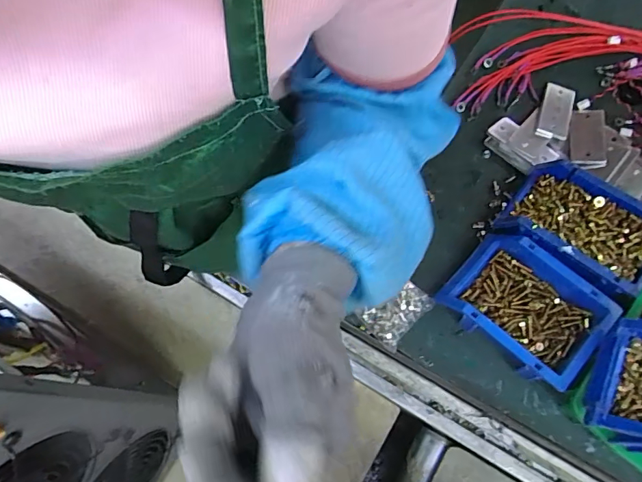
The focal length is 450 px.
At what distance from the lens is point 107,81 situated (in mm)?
201

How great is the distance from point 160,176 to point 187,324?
1.207 ft

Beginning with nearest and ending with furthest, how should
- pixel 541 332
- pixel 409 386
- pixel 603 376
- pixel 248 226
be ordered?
pixel 248 226 → pixel 603 376 → pixel 541 332 → pixel 409 386

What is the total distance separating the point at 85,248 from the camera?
2.104 feet

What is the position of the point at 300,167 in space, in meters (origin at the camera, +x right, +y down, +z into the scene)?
(-0.012, -0.045, 0.279)

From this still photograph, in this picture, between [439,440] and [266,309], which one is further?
[439,440]

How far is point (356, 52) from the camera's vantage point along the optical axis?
0.25m

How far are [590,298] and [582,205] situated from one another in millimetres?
110

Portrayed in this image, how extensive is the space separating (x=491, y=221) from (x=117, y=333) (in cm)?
48.3

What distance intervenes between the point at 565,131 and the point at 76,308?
2.200 ft

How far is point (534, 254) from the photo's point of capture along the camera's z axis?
465mm

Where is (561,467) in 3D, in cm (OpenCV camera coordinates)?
(25.7, 24.2, 46.2)

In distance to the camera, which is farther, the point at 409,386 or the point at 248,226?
the point at 409,386

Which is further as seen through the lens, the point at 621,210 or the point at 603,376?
the point at 621,210

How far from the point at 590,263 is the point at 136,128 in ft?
1.41

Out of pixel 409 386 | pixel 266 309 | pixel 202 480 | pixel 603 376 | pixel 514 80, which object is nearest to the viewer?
pixel 202 480

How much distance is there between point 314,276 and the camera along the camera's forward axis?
0.24 meters

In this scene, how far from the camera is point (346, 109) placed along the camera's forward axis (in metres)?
0.29

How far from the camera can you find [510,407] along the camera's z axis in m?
0.47

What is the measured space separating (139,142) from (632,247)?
0.47 metres

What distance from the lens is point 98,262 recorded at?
0.63 metres

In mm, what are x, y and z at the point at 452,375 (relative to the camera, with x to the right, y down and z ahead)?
(149, 151, 496)

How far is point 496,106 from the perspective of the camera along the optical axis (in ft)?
1.99
